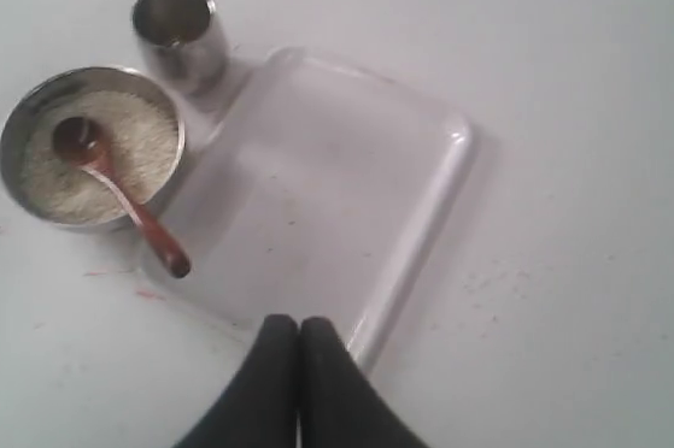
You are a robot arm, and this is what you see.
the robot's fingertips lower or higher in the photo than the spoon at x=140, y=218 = lower
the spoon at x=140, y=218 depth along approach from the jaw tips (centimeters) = 30
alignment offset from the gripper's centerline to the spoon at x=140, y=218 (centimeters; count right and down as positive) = [-11, 8]
